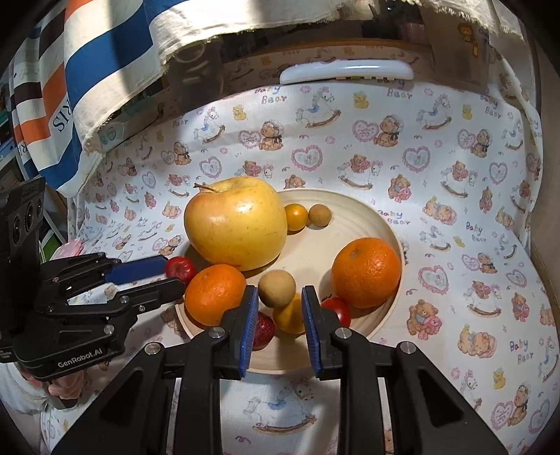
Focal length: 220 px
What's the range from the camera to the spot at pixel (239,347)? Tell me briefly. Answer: 7.4 cm.
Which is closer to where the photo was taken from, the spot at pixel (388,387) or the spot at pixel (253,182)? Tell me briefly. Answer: Closer: the spot at pixel (388,387)
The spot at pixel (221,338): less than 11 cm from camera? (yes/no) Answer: Yes
